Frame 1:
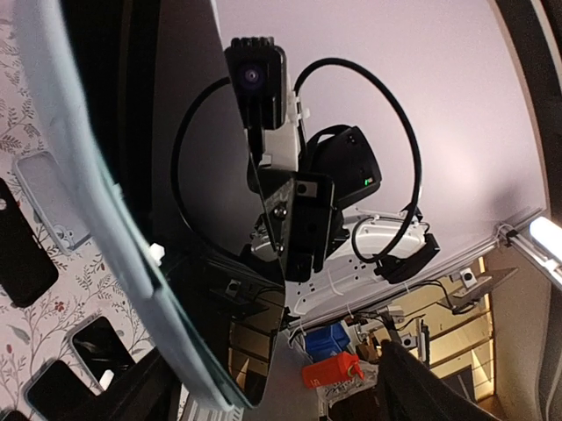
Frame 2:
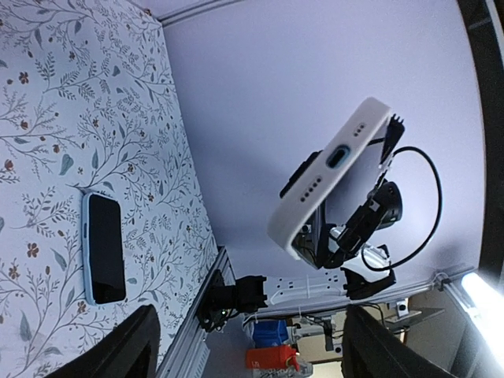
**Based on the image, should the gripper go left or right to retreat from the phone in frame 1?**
right

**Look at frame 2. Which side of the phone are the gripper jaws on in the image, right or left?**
right

